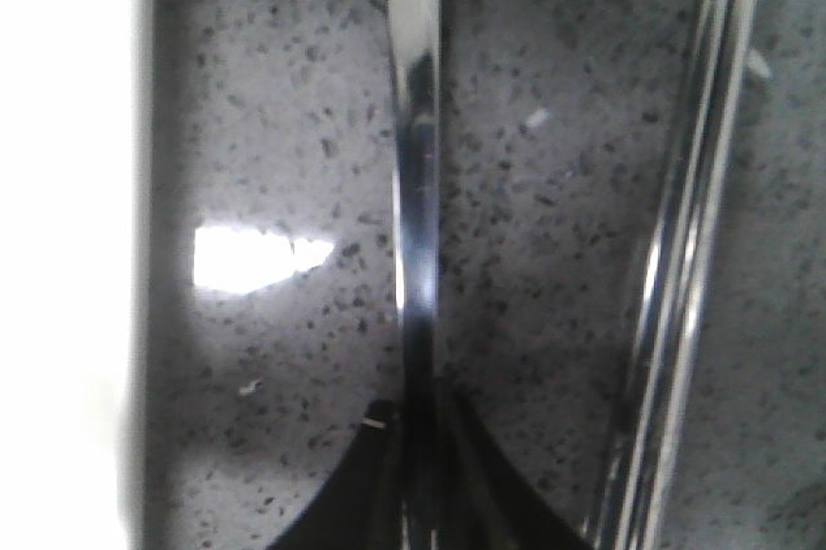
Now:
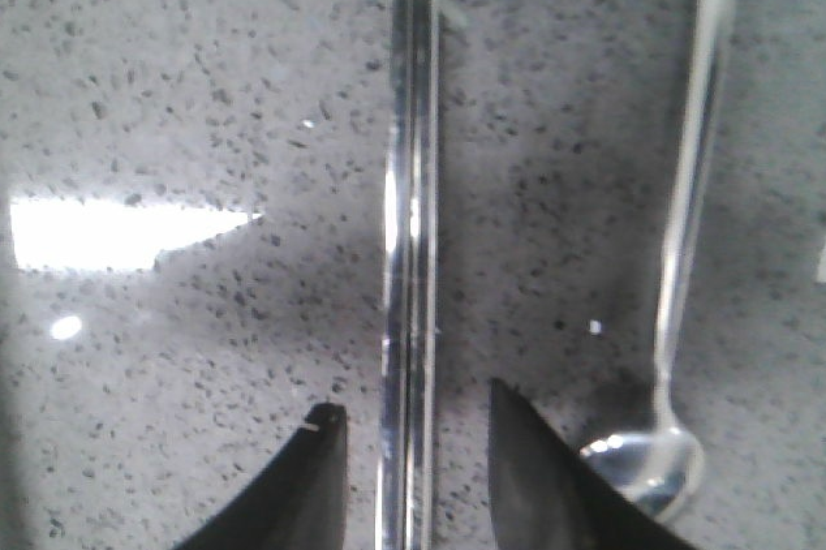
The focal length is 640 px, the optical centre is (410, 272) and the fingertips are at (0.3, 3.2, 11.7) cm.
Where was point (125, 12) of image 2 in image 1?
[376, 38]
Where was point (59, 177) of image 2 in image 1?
[272, 219]
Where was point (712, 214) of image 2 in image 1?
out of view
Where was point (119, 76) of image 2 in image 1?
[357, 110]
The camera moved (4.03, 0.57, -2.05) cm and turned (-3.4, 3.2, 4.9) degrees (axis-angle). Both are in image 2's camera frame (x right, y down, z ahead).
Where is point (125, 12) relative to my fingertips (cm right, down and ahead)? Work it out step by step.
In image 1: (376, 38)
Lens distortion: small
Without the rotation = (376, 38) rotated by (3.4, -3.2, -4.9) degrees = (317, -2)
Disparity in x = 317 - 125 = 192 px
Pixels from centre = 317 - 410 = -93 px
Depth = (focal length * move right - pixels from centre * move ahead) / disparity = (640 * 4.03 - (-93) * (-2.05)) / 192 = (2579.2 - 190.65) / 192 = 2388.55 / 192 = 12.4 cm
Right of the camera = (x - centre x) * depth / focal length = (125 - 410) * 12.4 / 640 = -5.5 cm
Down from the camera = (y - centre y) * depth / focal length = (12 - 272) * 12.4 / 640 = -5.0 cm
Offset = (right, down, depth) - fingertips = (-5.5, -5.0, 12.4) - (0.3, 3.2, 11.7) = (-5.8, -8.2, 0.7) cm
If I closed now, would that point be between the fingertips? no
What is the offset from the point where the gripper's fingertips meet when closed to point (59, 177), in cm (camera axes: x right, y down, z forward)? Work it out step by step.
In image 1: (272, 219)
Lens distortion: small
Without the rotation = (272, 219) rotated by (3.4, -3.2, -4.9) degrees = (227, 193)
Disparity in x = 227 - 59 = 168 px
Pixels from centre = 227 - 410 = -183 px
Depth = (focal length * move right - pixels from centre * move ahead) / disparity = (640 * 4.03 - (-183) * (-2.05)) / 168 = (2579.2 - 375.15) / 168 = 2204.05 / 168 = 13.1 cm
Right of the camera = (x - centre x) * depth / focal length = (59 - 410) * 13.1 / 640 = -7.2 cm
Down from the camera = (y - centre y) * depth / focal length = (177 - 272) * 13.1 / 640 = -1.9 cm
Offset = (right, down, depth) - fingertips = (-7.2, -1.9, 13.1) - (0.3, 3.2, 11.7) = (-7.5, -5.1, 1.4) cm
If I closed now, would that point be between the fingertips? no
